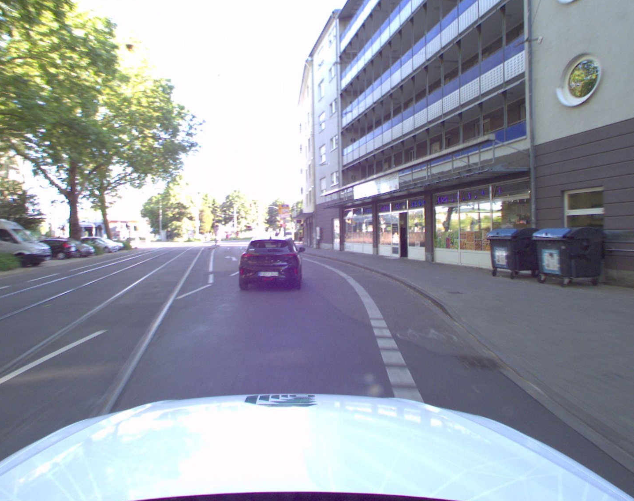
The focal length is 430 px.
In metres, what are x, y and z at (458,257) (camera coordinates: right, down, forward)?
(5.50, 0.22, 17.77)

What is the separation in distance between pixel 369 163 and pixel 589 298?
2285 cm

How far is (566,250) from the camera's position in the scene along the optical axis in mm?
10952

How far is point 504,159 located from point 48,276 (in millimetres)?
17777

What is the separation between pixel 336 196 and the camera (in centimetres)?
3324

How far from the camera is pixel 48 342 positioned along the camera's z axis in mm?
6016

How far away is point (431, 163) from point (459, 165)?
7.54 feet

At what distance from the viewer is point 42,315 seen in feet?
26.0

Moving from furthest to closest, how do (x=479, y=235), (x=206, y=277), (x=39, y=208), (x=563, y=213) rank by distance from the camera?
1. (x=39, y=208)
2. (x=479, y=235)
3. (x=206, y=277)
4. (x=563, y=213)

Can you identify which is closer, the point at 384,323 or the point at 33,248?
the point at 384,323

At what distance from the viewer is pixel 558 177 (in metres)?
12.6

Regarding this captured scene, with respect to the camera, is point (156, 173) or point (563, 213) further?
point (156, 173)

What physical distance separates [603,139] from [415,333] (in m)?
8.00

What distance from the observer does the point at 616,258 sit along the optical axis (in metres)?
11.1

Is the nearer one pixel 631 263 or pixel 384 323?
pixel 384 323

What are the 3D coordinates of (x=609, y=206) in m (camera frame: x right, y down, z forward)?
(7.01, -1.10, 11.13)

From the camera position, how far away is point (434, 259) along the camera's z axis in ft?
64.0

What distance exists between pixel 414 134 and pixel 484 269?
25.6 feet

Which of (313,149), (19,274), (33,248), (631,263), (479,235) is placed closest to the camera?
(631,263)

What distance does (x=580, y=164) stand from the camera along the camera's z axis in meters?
11.9

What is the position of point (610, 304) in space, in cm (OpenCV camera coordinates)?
(540, 98, 865)

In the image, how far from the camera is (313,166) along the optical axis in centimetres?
3969

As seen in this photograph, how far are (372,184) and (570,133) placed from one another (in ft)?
36.4
